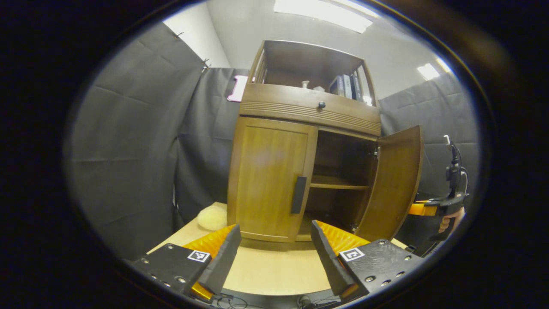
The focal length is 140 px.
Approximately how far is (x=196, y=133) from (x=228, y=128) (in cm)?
27.0

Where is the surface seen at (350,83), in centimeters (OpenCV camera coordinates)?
(45.9, -50.0, 62.5)

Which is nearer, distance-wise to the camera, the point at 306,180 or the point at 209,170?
the point at 306,180

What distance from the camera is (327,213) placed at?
826mm

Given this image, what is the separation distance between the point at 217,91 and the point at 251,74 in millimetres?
653

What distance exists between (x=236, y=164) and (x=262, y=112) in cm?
24.2

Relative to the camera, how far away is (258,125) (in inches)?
19.43

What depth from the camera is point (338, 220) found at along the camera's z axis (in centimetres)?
69.7

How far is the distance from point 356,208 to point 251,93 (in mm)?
794

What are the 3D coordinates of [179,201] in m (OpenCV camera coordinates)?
(-0.833, 0.458, 0.920)

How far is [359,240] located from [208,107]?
123.7 centimetres

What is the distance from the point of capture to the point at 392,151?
0.408 meters

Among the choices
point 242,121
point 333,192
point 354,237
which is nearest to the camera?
point 354,237

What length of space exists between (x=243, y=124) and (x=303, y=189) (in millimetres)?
354

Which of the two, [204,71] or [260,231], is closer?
[260,231]

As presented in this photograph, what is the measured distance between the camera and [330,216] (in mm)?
769

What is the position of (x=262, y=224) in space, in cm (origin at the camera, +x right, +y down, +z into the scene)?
(-5.1, 32.0, 49.4)

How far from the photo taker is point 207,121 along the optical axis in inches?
38.72

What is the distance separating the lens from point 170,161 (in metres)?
0.812

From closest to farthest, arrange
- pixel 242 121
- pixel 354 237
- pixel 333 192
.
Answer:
pixel 354 237
pixel 242 121
pixel 333 192

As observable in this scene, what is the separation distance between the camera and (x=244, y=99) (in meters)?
0.496

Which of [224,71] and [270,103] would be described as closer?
[270,103]

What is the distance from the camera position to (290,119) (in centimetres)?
50.2
